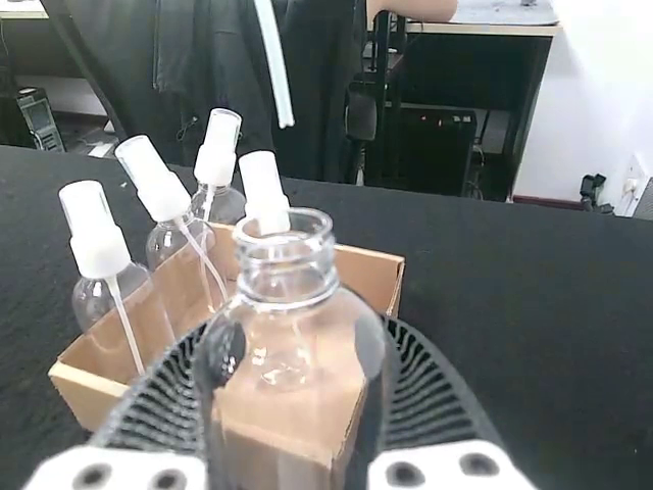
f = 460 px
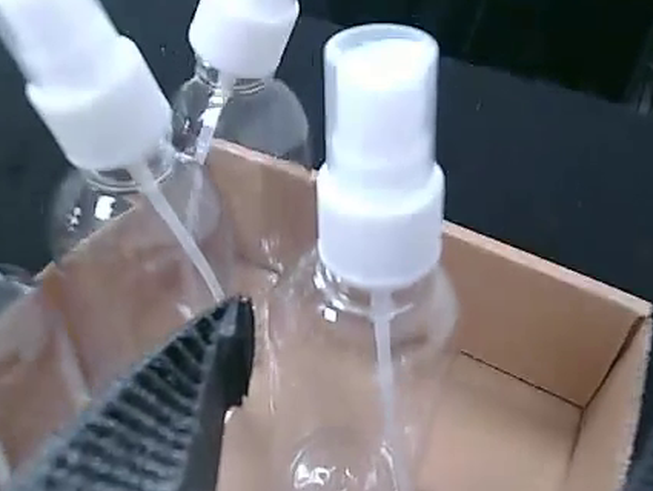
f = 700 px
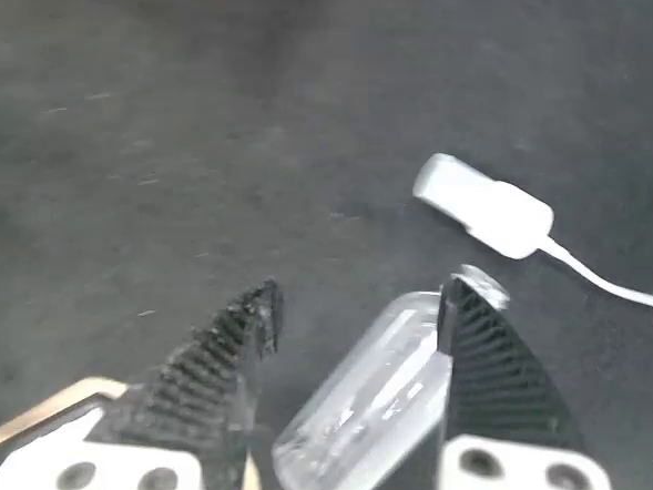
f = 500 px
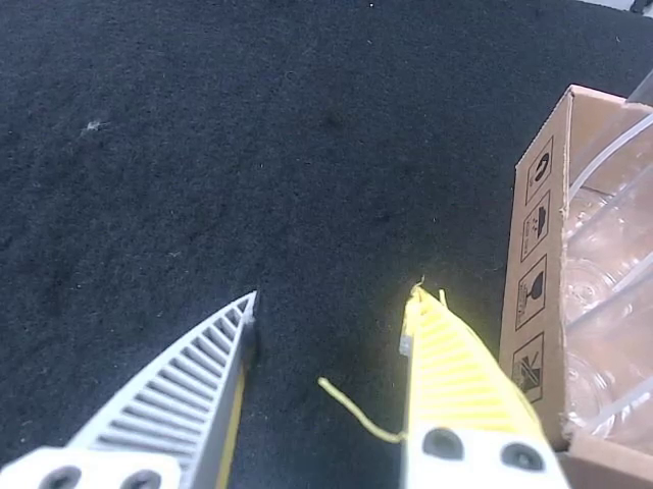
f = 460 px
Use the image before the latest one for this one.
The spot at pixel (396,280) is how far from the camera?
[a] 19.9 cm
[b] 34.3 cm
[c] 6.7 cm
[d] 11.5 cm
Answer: [a] 19.9 cm
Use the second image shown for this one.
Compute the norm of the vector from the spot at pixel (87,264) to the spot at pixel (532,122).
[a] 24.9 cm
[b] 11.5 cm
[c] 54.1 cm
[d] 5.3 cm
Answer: [a] 24.9 cm
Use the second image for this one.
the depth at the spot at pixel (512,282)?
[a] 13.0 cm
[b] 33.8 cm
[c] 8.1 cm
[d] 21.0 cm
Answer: [d] 21.0 cm
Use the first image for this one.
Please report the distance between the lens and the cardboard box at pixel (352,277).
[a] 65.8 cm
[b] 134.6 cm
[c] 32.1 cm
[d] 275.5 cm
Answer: [c] 32.1 cm
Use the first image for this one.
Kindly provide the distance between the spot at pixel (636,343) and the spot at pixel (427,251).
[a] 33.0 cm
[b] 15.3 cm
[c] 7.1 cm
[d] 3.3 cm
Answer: [b] 15.3 cm
